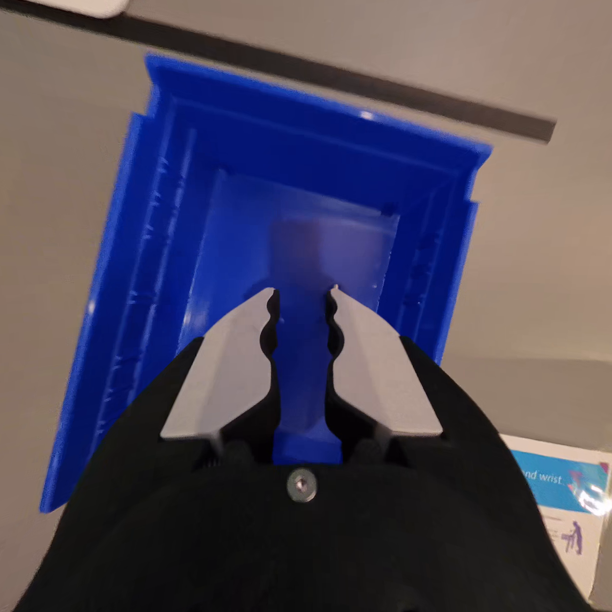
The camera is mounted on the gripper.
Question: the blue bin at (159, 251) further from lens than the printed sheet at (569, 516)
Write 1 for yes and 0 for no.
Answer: 0

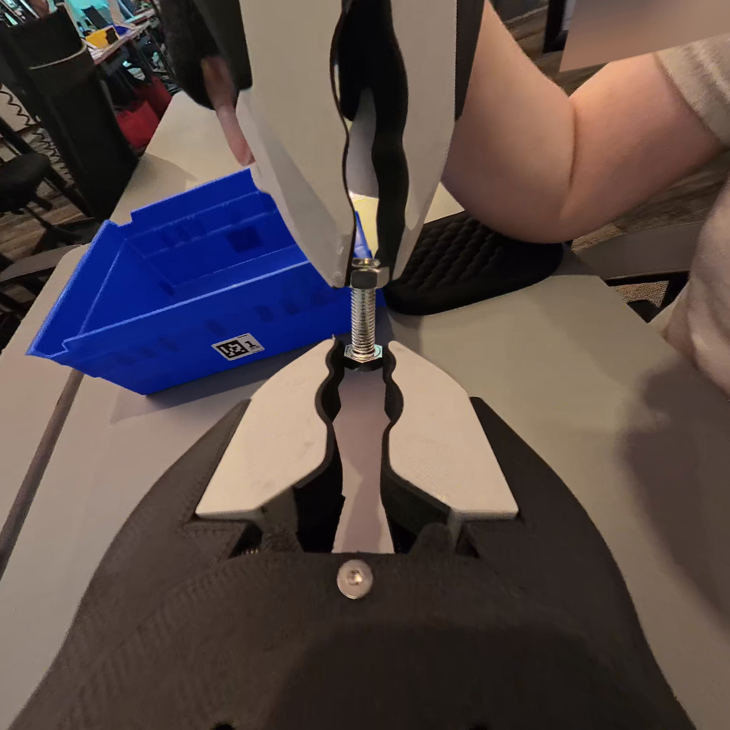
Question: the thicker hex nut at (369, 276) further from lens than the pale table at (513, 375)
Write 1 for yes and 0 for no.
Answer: 0

